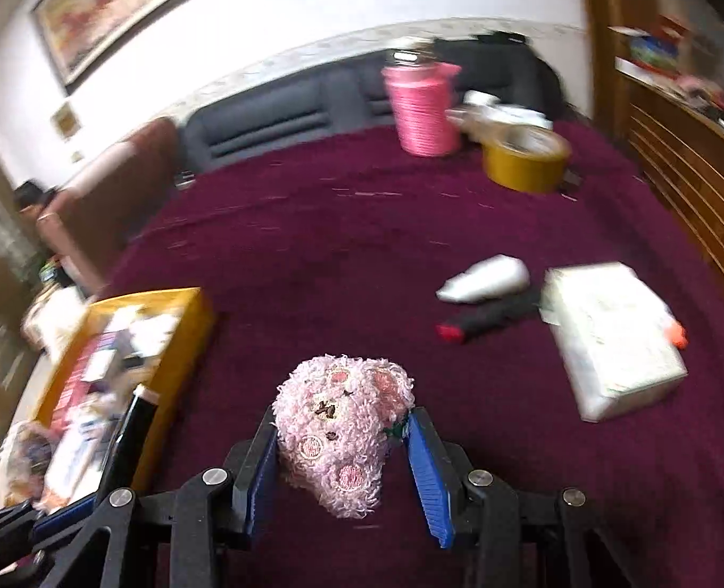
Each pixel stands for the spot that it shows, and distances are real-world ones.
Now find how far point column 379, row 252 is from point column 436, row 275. 6.8 centimeters
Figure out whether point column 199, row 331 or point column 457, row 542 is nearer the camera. point column 457, row 542
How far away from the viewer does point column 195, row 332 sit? 28.6 centimeters
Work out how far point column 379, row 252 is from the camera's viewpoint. 32.9 centimeters
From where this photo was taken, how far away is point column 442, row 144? 43.6 centimeters
